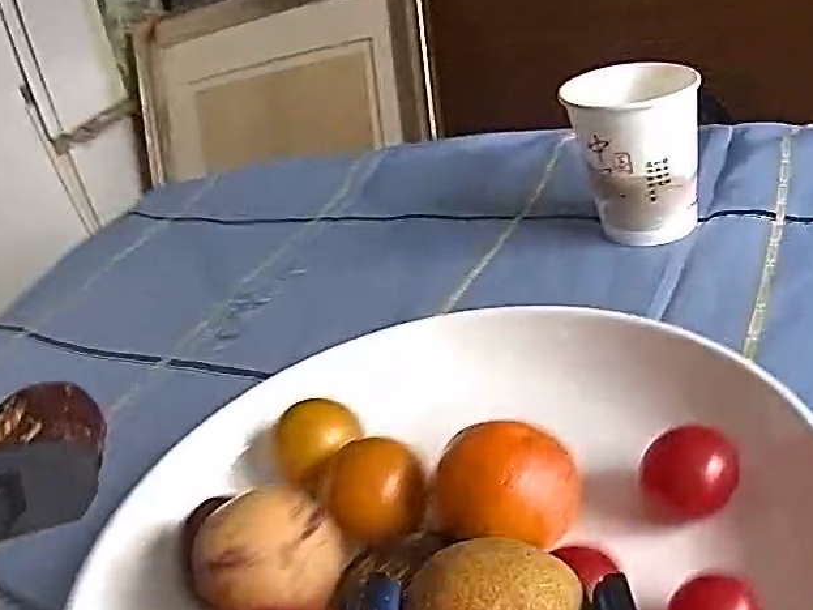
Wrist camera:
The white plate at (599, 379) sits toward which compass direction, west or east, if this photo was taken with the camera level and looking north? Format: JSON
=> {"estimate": "east"}
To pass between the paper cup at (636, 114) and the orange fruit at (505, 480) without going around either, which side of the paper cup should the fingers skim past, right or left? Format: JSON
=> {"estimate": "left"}
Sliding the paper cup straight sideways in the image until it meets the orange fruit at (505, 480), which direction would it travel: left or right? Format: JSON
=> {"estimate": "left"}
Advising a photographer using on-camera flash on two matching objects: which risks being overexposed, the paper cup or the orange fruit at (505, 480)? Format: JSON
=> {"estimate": "the orange fruit"}
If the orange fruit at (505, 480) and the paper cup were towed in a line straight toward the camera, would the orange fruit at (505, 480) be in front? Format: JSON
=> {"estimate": "yes"}
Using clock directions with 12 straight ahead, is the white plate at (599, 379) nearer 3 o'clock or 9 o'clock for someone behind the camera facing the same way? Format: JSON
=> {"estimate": "3 o'clock"}
